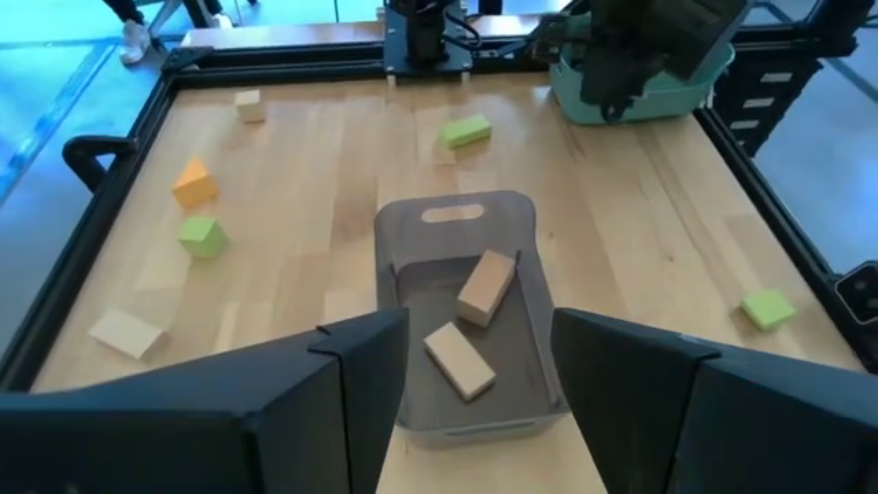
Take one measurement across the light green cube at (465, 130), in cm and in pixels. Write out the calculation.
Real size ~ 6.4 cm
Edge pixels: (441, 139), (488, 123)
Size in the image = sqrt((488 - 441)**2 + (139 - 123)**2) = 50 px
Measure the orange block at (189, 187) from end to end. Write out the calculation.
Real size ~ 4.5 cm
Edge pixels: (175, 197), (209, 174)
Size in the image = sqrt((209 - 175)**2 + (197 - 174)**2) = 41 px
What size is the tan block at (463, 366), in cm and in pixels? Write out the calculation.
Real size ~ 6.3 cm
Edge pixels: (436, 331), (482, 391)
Size in the image = sqrt((482 - 436)**2 + (391 - 331)**2) = 76 px
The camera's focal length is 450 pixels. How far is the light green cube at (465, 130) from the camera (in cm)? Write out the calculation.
Depth = focal length * real size / size in the image = 450 * 6.4 / 50 = 57.6 cm
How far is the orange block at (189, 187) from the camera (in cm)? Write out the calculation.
Depth = focal length * real size / size in the image = 450 * 4.5 / 41 = 49.4 cm
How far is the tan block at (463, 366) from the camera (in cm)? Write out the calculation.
Depth = focal length * real size / size in the image = 450 * 6.3 / 76 = 37.3 cm
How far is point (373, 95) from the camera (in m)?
0.640
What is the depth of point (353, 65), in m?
0.662
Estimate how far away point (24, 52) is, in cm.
250.1
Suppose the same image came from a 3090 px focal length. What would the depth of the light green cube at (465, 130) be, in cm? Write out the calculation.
Depth = focal length * real size / size in the image = 3090 * 6.4 / 50 = 395.5 cm
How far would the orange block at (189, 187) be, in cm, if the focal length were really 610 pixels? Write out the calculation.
Depth = focal length * real size / size in the image = 610 * 4.5 / 41 = 67.0 cm
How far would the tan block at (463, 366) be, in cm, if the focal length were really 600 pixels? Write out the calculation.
Depth = focal length * real size / size in the image = 600 * 6.3 / 76 = 49.7 cm
